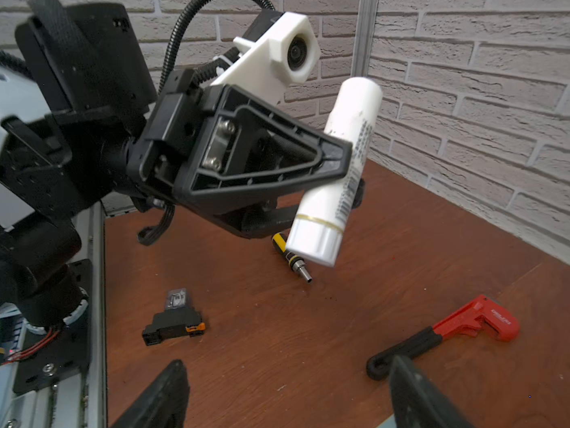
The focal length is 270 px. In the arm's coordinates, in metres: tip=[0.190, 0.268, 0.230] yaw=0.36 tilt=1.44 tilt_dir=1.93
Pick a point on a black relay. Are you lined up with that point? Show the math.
Black relay: pixel (173, 331)
Spot straight below the gripper: below the picture
Offset right in the picture ~ -0.146 m
Offset up in the picture ~ 0.168 m
Picture right, in the arm's axes = (cos(yaw), sin(yaw)) = (cos(0.36), sin(0.36)) = (0.936, 0.352)
Picture up, in the arm's axes = (-sin(yaw), cos(yaw)) = (-0.352, 0.936)
Move = offset right * picture right + offset up * picture up = -0.146 * (0.936, 0.352) + 0.168 * (-0.352, 0.936) = (-0.196, 0.106) m
New position = tip + move = (0.190, 0.268) + (-0.196, 0.106) = (-0.006, 0.374) m
Length of the move = sqrt((-0.196)**2 + 0.106**2) = 0.223 m
Lined up (within 0.02 m)? 0.223 >= 0.02, so no
